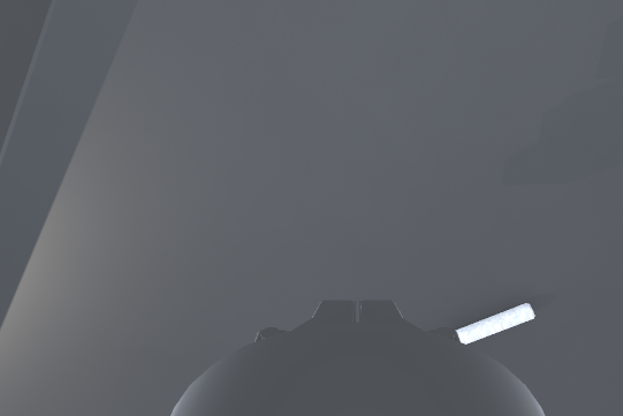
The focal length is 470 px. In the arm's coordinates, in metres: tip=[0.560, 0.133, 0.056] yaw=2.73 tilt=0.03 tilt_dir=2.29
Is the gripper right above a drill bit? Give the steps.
Drill bit: pixel (495, 323)
Going straight down, the gripper lands at: (354, 248)
Offset right in the picture ≈ 0.054 m
Offset up in the picture ≈ -0.030 m
Picture right, in the arm's axes = (cos(yaw), sin(yaw)) = (cos(2.73), sin(2.73)) = (-0.916, 0.400)
Picture up, in the arm's axes = (-sin(yaw), cos(yaw)) = (-0.400, -0.916)
Move = offset right × picture right + offset up × picture up = 0.054 × (-0.916, 0.400) + (-0.030) × (-0.400, -0.916) = (-0.037, 0.049) m
New position = tip + move = (0.560, 0.133) + (-0.037, 0.049) = (0.523, 0.182) m
Length of the move = √((-0.037)² + 0.049²) = 0.061 m
Lined up (within 0.02 m)? 0.061 ≥ 0.02, so no
